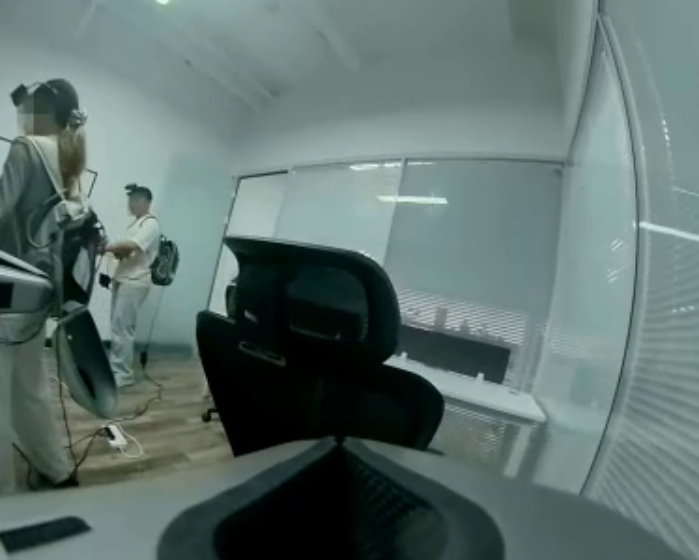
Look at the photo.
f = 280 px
Not the pixel distance, the real one: how far is the spot at x=240, y=66 from the spot at x=238, y=226? Tell me briefly.

About 2.07 metres apart.

How much farther off is the spot at x=440, y=155 than the spot at x=518, y=168? Answer in a sentence.

It's 0.32 metres deeper.

Report the depth value at the spot at x=240, y=66. Tell me briefly.

Roughly 2.97 metres from the viewpoint.

What's the spatial distance between the spot at x=305, y=154 and the spot at x=518, y=168? Tell me briefly.

approx 2.13 metres

